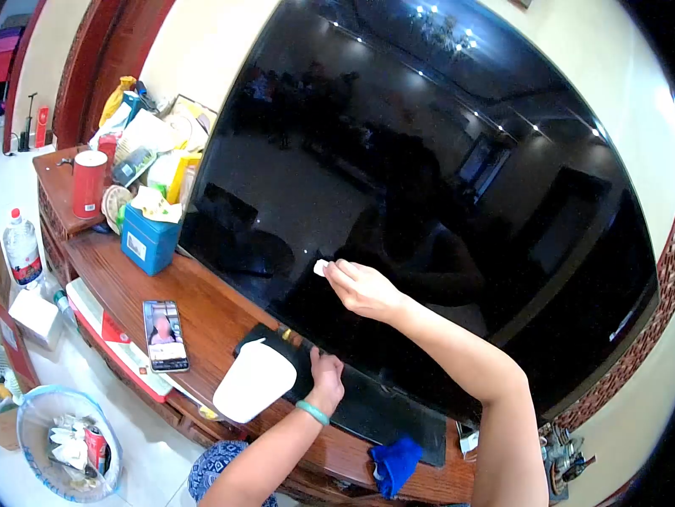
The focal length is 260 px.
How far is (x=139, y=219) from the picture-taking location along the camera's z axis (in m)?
0.41

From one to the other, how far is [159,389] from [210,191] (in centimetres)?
119.7

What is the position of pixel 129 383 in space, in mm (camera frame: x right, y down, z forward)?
(-526, 347, 447)

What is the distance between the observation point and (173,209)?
0.46m

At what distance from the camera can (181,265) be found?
56.5 cm

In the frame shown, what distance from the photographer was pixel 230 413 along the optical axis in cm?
35.4

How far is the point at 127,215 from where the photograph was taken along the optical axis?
16.32 inches

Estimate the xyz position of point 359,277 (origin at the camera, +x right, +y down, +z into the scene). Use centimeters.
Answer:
(3.3, 3.4, 38.1)

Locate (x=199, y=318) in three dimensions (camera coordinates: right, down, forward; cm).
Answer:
(-28.8, 14.0, 48.2)

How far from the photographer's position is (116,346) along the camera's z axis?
1.215 ft

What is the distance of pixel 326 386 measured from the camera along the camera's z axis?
414 mm

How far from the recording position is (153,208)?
0.42m

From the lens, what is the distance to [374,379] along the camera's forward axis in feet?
1.85
